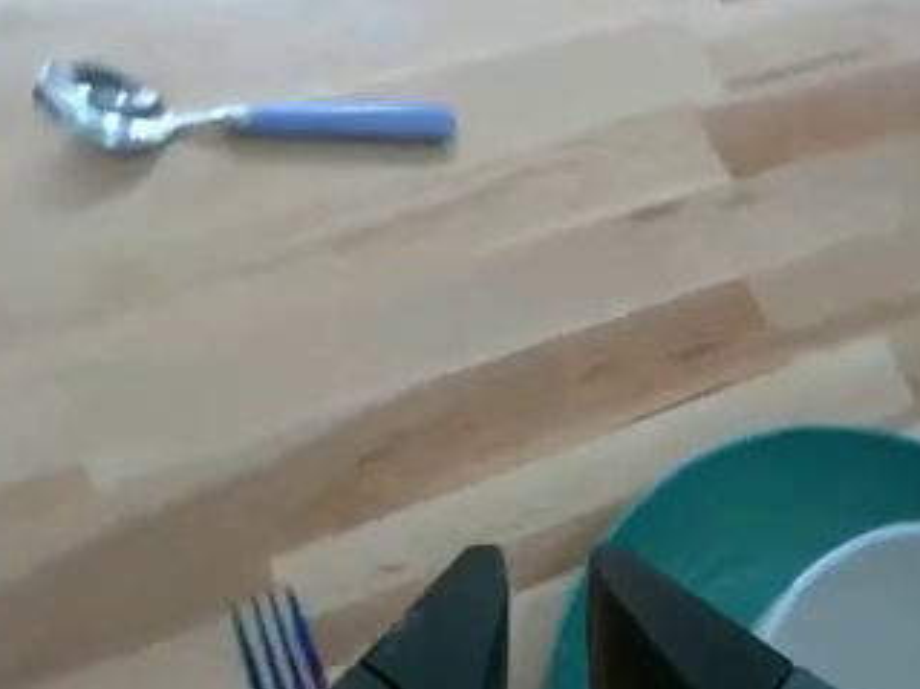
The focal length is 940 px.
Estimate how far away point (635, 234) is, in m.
0.410
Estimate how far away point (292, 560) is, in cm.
35.0
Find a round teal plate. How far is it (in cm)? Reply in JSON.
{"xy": [794, 491], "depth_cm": 36.6}
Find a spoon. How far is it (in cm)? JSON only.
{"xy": [108, 108], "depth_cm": 38.4}
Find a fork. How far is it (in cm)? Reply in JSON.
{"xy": [275, 638], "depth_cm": 34.1}
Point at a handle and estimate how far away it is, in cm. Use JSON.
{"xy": [327, 119], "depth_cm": 39.4}
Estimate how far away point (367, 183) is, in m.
0.397
